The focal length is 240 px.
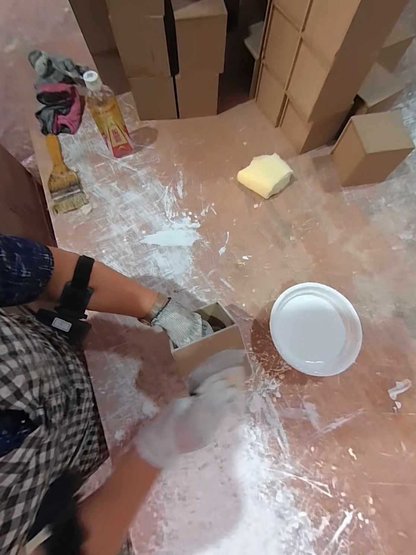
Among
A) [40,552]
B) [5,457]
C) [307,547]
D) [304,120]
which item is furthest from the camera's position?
[304,120]

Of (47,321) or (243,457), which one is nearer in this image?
(47,321)

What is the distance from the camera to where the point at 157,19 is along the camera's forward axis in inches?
18.81

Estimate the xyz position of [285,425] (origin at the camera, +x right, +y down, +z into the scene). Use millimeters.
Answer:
(151, 286, 464)

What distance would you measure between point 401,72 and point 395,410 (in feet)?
3.030

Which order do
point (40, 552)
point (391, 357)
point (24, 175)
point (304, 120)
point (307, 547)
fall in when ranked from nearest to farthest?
point (40, 552) < point (307, 547) < point (391, 357) < point (304, 120) < point (24, 175)

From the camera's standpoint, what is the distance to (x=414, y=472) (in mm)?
439

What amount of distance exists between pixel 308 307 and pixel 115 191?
0.541m

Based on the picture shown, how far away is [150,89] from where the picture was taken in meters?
0.610

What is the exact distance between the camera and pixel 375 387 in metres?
0.484

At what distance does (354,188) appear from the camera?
0.618 m

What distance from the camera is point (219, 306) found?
46.3 centimetres

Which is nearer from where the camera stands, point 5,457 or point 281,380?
point 5,457

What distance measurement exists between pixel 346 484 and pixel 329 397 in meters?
0.144

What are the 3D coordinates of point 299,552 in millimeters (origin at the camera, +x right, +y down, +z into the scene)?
(155, 466, 406)

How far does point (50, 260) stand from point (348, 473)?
615 millimetres

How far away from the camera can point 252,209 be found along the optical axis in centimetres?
60.0

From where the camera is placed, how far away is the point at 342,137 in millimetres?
601

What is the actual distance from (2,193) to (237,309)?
1095 millimetres

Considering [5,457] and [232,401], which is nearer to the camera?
[5,457]

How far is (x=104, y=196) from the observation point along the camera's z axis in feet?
2.013

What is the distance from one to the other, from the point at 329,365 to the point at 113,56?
878 millimetres

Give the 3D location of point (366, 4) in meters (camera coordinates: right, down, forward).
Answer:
(0.231, -0.398, 0.349)
